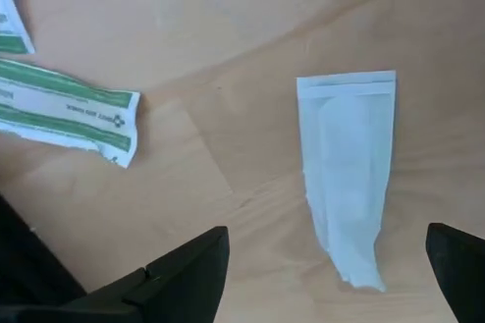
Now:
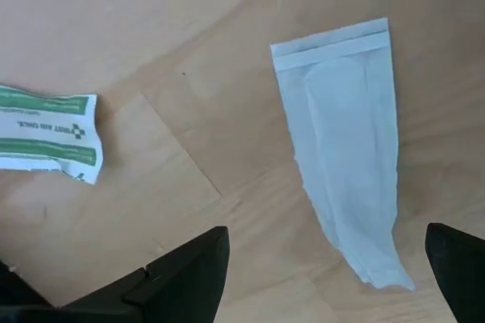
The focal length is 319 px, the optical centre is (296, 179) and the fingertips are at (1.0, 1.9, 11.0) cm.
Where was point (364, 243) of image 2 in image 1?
[349, 248]
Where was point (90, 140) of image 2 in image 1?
[128, 130]
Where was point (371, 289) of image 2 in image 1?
[349, 287]
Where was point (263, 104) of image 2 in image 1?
[282, 123]
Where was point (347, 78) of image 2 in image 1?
[355, 112]
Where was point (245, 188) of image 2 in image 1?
[255, 188]
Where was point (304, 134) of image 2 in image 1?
[314, 152]
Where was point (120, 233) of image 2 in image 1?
[139, 212]
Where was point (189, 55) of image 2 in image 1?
[225, 73]
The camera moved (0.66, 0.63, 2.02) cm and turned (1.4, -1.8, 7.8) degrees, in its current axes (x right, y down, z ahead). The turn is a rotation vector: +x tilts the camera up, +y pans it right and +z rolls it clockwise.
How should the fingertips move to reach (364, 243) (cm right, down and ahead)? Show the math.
Match in image 1: (349, 248)
Lens distortion: small
Without the rotation = (349, 248) rotated by (-1.4, 1.8, -7.8) degrees = (369, 248)
Disparity in x = 369 − 364 = 5 px, too small to triangulate
Depth ≈ 12.0 cm
Right of the camera = (x − centre x) × depth / focal length = (364 − 296) × 12.0 / 319 = 2.6 cm
Down from the camera = (y − centre y) × depth / focal length = (243 − 179) × 12.0 / 319 = 2.4 cm
From the fingertips = (right, down, depth) − fingertips = (2.6, 2.4, 12.0) − (1.0, 1.9, 11.0) = (1.6, 0.5, 1.0) cm
Would closing now pinch that exact spot? maybe
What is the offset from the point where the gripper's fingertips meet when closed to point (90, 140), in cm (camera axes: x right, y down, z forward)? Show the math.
Match in image 1: (128, 130)
Lens distortion: small
Without the rotation = (128, 130) rotated by (-1.4, 1.8, -7.8) degrees = (137, 161)
Disparity in x = 137 − 90 = 47 px
Pixels from centre = 137 − 296 = -159 px
Depth = (focal length × move right − pixels from centre × move ahead) / disparity = (319 × 0.66 − (-159) × 2.02) / 47 = (210.54 − (-321.18)) / 47 = 531.72 / 47 = 11.3 cm
Right of the camera = (x − centre x) × depth / focal length = (90 − 296) × 11.3 / 319 = -7.3 cm
Down from the camera = (y − centre y) × depth / focal length = (140 − 179) × 11.3 / 319 = -1.4 cm
From the fingertips = (right, down, depth) − fingertips = (-7.3, -1.4, 11.3) − (1.0, 1.9, 11.0) = (-8.3, -3.3, 0.3) cm
Would closing now pinch that exact spot? no
